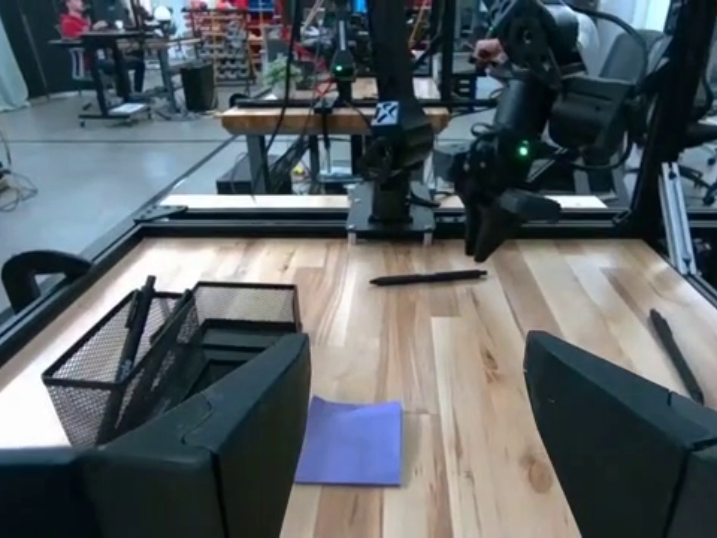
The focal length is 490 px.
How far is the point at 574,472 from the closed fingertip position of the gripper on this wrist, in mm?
38

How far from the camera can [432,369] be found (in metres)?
0.45

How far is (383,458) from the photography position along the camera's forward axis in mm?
361

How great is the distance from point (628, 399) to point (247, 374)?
2.40 inches

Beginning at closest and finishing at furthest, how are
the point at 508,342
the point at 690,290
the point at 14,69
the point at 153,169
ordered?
the point at 508,342 → the point at 690,290 → the point at 153,169 → the point at 14,69

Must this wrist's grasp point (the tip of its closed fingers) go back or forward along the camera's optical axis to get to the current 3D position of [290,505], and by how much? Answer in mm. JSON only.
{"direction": "forward", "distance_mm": 224}

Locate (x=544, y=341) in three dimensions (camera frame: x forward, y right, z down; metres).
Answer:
(0.096, 0.038, 0.015)

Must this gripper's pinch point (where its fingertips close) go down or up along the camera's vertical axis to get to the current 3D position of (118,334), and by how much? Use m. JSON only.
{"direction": "down", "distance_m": 0.028}

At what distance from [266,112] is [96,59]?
14.637 feet

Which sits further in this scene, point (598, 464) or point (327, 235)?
point (327, 235)

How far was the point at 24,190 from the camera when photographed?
3.65 meters

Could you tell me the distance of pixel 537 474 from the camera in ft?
1.12

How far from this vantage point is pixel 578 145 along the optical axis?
19.73 inches

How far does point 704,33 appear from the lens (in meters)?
0.54

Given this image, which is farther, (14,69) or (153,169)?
(14,69)

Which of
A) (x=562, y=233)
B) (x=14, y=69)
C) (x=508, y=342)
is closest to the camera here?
(x=508, y=342)

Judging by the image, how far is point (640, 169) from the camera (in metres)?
0.64

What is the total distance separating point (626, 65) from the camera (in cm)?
48.6

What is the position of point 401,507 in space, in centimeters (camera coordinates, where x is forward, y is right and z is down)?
(32.6, 2.9, 16.2)

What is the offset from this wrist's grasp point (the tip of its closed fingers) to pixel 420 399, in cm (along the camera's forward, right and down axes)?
(30.6, 3.8, 9.3)

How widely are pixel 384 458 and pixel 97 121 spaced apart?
605.9cm

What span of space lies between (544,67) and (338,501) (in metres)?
0.45

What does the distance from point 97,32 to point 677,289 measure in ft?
18.87

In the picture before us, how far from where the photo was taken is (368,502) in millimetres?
331

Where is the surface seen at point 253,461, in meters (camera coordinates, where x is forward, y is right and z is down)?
(0.071, -0.015, 0.028)

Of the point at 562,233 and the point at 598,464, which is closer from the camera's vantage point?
the point at 598,464

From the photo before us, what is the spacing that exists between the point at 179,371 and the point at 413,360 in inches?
8.12
